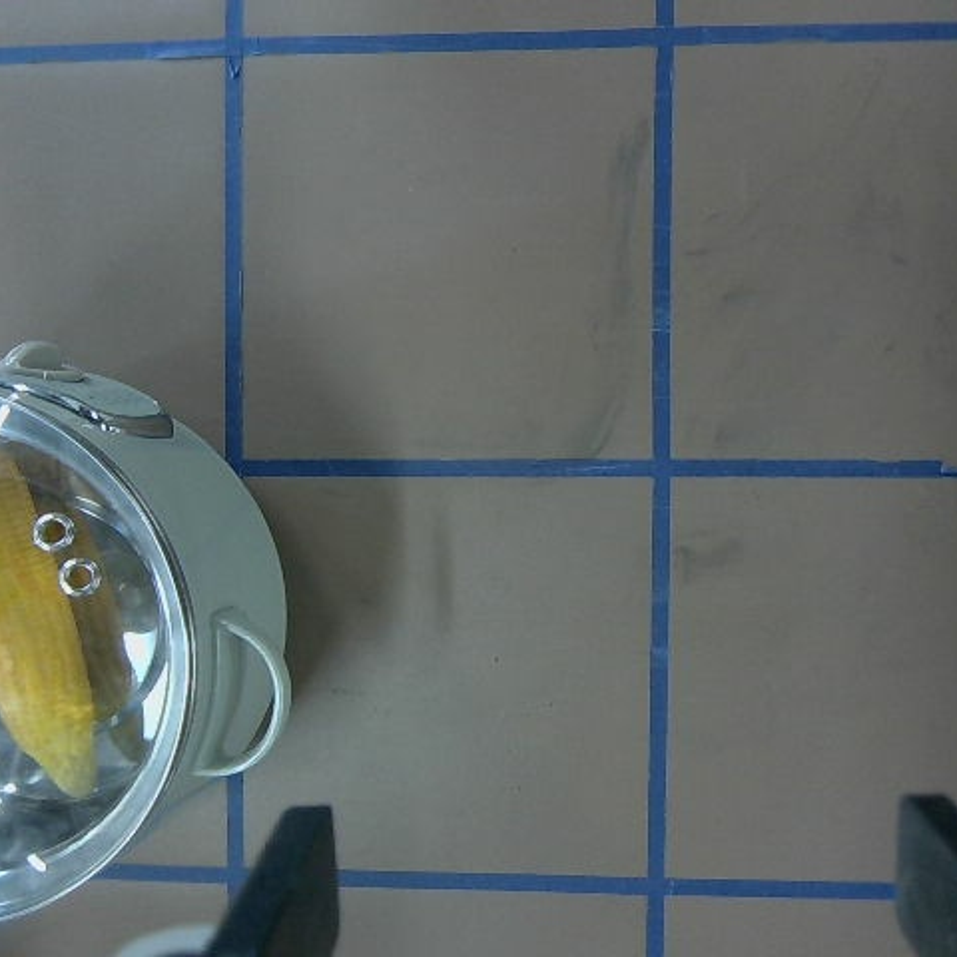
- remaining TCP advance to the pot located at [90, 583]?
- about 0.31 metres
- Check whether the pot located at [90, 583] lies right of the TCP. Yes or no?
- no
